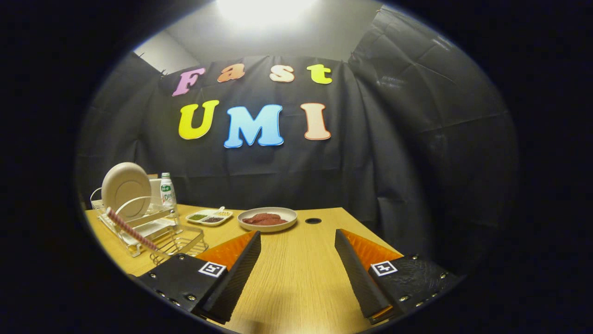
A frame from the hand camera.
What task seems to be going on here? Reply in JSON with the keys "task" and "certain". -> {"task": "using a gripper to handle food or dishes on a table", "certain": false}
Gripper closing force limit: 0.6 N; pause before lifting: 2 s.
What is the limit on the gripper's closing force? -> The gripper's closing force is limited to 0.6 N.
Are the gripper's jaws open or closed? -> Open
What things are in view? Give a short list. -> Gripper jaws, wooden table, round dish, divided dish, dish rack, plate, bottle, colourful letters, black cloth
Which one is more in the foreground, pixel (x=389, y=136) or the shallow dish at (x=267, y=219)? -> the shallow dish at (x=267, y=219)
